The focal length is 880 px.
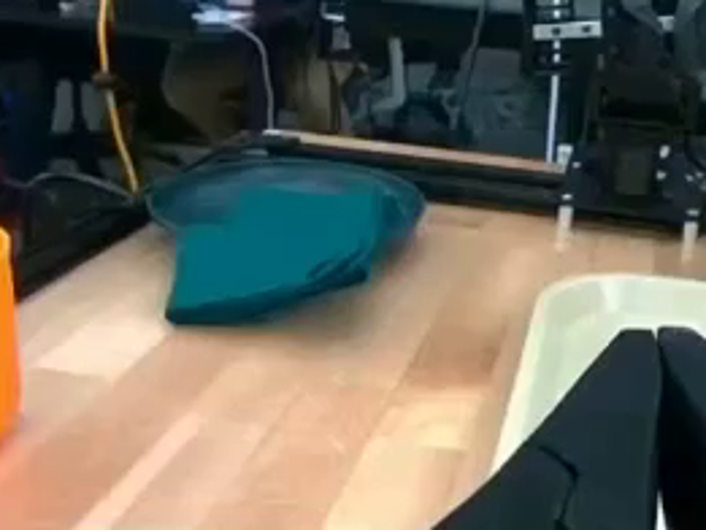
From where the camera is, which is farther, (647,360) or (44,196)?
(44,196)

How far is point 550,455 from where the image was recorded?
2.76 inches

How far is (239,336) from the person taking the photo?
20.86 inches

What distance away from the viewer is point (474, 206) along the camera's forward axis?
2.489ft

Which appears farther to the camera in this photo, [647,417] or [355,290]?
[355,290]

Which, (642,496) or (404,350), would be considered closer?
(642,496)

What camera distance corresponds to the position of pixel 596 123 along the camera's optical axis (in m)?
0.716

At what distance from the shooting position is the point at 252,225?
0.624 meters

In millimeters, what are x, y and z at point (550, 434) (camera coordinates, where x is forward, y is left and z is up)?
(74, -17, -15)

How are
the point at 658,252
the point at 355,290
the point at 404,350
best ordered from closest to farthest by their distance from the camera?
the point at 404,350, the point at 355,290, the point at 658,252

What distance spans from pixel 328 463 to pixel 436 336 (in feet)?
0.462

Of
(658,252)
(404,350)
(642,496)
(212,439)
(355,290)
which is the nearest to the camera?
(642,496)

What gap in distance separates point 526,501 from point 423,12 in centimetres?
105.3

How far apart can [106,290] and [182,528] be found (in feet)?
0.797

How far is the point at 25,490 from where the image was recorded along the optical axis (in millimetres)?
402

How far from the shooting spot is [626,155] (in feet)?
2.294

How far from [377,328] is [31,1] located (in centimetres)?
179.4

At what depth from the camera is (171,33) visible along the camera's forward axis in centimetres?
195.0

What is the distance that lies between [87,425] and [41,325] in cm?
11.5

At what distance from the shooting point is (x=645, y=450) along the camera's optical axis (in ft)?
0.227

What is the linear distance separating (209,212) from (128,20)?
1.428m

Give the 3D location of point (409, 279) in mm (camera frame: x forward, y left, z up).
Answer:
(611, -41, -10)

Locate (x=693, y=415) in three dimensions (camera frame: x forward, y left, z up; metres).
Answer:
(0.077, -0.031, -0.014)
